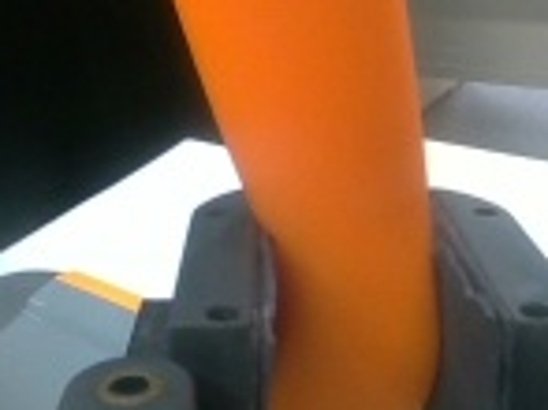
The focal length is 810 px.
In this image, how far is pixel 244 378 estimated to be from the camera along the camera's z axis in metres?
0.075

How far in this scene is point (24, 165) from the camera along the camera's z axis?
132.4 centimetres

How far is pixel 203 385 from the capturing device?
0.245 feet

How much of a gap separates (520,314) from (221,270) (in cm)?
3.0

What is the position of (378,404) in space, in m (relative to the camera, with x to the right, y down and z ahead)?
(0.012, 0.023, 0.095)

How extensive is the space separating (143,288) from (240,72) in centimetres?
37.0

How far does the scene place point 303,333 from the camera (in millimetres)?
93

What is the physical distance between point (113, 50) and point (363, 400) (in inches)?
55.78

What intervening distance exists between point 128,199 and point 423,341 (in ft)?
1.515

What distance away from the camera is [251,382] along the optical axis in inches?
2.96

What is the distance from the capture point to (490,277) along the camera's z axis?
0.273 feet

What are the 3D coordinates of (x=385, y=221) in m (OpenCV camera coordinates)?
(0.012, 0.002, 0.090)

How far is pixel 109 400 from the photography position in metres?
0.067

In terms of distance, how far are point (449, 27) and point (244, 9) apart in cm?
163.3

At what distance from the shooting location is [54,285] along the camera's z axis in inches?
17.59

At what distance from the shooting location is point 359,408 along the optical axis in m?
0.095

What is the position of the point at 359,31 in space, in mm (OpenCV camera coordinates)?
(9, -18, 85)
